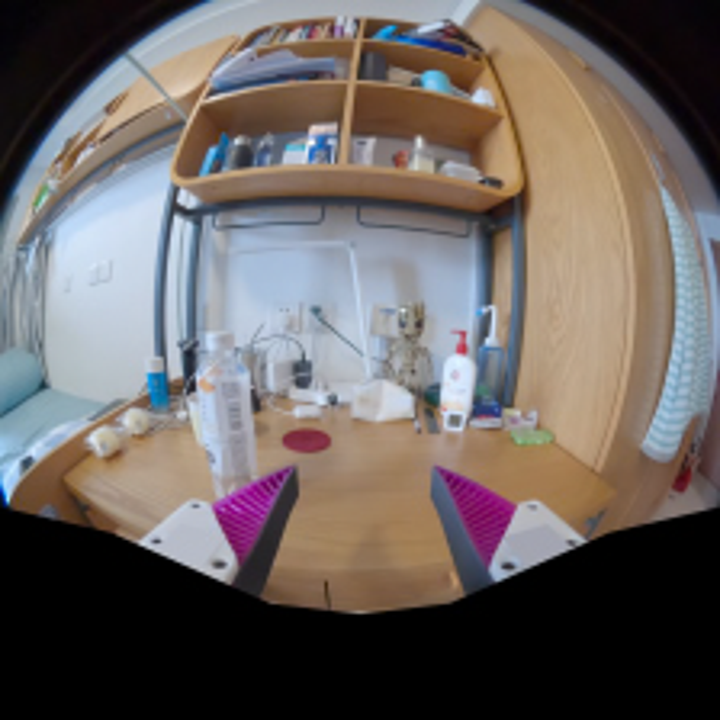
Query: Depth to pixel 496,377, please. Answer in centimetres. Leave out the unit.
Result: 68.7
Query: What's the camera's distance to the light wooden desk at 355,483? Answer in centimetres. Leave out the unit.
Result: 35.8
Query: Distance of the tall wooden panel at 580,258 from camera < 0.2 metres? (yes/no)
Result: No
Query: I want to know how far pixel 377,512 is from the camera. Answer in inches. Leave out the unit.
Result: 11.7
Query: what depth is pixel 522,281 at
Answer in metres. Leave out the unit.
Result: 0.564
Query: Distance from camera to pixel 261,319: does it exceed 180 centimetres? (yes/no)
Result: No
